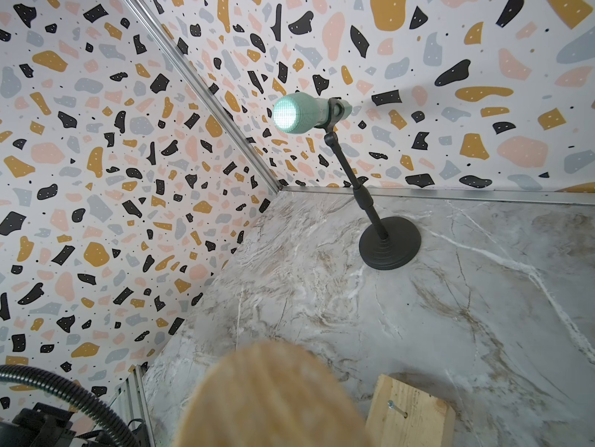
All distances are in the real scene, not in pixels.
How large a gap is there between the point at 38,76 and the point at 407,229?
0.902 m

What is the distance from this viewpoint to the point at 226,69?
25.85 inches

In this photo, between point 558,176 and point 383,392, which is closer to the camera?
point 383,392

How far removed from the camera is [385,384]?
0.342 meters

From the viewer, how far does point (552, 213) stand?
40.6 cm

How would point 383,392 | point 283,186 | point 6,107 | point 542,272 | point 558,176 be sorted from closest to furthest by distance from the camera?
point 383,392
point 542,272
point 558,176
point 6,107
point 283,186

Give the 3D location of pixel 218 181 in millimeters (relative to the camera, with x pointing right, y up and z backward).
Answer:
(-279, 137, -853)

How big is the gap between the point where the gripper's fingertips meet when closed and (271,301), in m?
0.527

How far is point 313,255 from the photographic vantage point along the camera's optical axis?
62.2 cm

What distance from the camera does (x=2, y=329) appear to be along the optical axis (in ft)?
1.799

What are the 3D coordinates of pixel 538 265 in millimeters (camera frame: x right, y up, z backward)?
(324, -53, -373)

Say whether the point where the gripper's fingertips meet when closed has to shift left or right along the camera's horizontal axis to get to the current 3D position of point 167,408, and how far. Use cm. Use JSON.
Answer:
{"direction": "left", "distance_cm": 30.3}

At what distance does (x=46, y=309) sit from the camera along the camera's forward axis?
1.963ft

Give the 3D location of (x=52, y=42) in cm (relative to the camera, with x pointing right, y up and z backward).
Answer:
(-59.6, 41.1, -55.1)

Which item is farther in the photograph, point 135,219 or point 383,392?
point 135,219

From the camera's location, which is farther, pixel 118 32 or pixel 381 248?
pixel 118 32

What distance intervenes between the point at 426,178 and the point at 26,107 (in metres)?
0.940

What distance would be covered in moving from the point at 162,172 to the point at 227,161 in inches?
8.49

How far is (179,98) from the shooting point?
73.8 cm

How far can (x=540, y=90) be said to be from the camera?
1.184ft

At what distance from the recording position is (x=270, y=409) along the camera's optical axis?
0.078 meters

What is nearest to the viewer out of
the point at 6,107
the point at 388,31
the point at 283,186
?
the point at 388,31

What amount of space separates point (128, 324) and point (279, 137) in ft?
2.309

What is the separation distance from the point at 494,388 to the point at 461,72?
0.394m

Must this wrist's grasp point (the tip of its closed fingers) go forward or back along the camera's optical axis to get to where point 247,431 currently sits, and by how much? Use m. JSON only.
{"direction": "back", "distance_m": 0.035}

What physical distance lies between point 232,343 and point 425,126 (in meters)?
0.590

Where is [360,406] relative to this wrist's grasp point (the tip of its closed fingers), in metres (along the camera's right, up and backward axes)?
(0.098, -0.197, -0.280)
